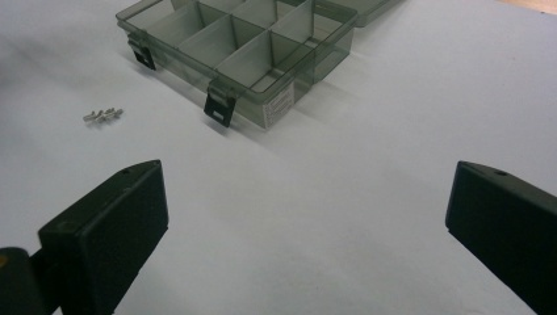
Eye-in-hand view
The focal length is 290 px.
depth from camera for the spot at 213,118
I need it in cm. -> 23.3 cm.
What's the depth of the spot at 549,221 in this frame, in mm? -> 63 mm.
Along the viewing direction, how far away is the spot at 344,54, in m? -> 0.268 m.
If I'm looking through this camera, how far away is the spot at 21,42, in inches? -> 13.3 in.
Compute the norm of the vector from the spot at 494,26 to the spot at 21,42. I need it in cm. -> 52.4 cm.
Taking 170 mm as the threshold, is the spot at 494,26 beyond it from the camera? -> Yes.
